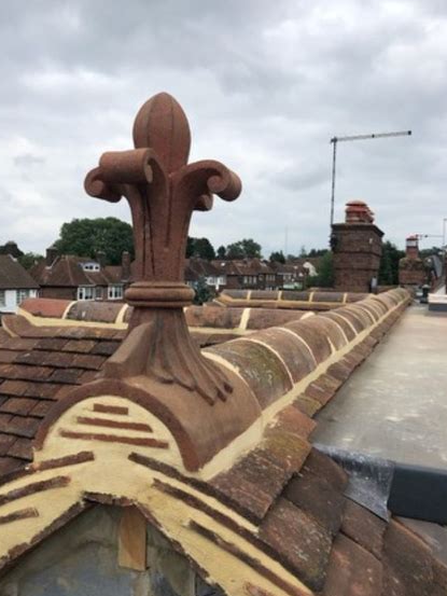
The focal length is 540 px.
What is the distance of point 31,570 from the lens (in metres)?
1.55

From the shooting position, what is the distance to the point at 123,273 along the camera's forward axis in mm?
61516

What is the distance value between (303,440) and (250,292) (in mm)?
7894

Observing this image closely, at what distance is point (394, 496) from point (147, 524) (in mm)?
1030

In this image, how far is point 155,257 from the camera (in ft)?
6.12

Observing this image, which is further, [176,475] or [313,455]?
[313,455]

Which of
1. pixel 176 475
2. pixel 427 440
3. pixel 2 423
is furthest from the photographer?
pixel 2 423

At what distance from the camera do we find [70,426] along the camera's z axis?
1.45m

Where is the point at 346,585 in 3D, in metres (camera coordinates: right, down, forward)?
(0.30, 0.69, 1.33)

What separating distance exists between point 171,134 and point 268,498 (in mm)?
1213

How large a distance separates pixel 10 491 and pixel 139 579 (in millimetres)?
418

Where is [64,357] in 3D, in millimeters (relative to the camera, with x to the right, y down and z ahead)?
(-1293, 480, 4393)

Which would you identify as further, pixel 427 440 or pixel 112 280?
pixel 112 280

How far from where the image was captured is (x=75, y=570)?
1507 millimetres

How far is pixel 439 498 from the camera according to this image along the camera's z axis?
1957mm

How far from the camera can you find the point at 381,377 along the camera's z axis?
4.18 m

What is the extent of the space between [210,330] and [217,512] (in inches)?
133

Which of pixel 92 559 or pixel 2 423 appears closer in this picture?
pixel 92 559

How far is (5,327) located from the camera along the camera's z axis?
5000mm

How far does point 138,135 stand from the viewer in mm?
1892

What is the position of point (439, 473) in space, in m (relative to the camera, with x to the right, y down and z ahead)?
(0.77, 0.62, 1.96)

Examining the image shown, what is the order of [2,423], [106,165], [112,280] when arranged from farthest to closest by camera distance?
[112,280] > [2,423] > [106,165]

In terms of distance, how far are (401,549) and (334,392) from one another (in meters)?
1.41
